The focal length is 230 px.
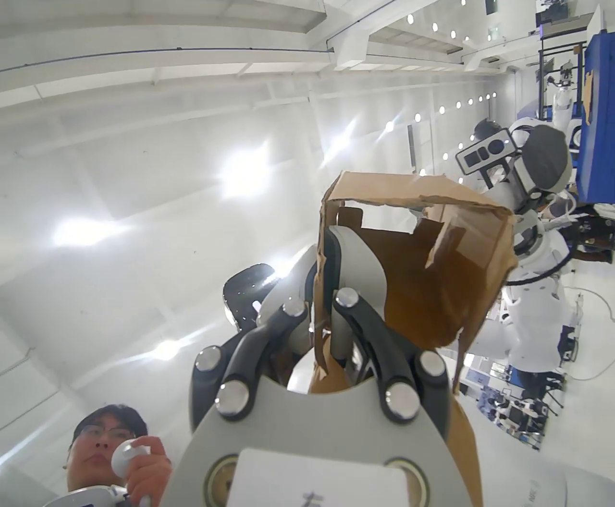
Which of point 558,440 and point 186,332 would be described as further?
point 186,332

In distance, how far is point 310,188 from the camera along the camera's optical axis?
183.44 inches

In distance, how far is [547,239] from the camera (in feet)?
0.901

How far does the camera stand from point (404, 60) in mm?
4679

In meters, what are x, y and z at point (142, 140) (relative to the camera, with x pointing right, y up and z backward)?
(-2.552, 1.430, -3.127)

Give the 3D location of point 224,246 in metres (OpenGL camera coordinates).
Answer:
(-1.655, -0.112, -4.001)

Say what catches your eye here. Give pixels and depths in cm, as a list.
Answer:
- carton (423, 269): 16.5 cm

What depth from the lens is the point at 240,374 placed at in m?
0.062

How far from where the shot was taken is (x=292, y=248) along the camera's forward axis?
4.673m

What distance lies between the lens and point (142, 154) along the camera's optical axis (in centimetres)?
316.6

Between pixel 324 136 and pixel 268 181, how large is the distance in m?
1.502

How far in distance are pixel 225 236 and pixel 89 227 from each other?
1.926 meters

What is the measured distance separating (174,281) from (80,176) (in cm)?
196.8

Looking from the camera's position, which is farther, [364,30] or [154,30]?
[364,30]

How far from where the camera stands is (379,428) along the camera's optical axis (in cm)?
5.2

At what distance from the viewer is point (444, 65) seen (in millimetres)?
5363

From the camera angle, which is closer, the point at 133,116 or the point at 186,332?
the point at 133,116

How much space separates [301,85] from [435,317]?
5052 millimetres
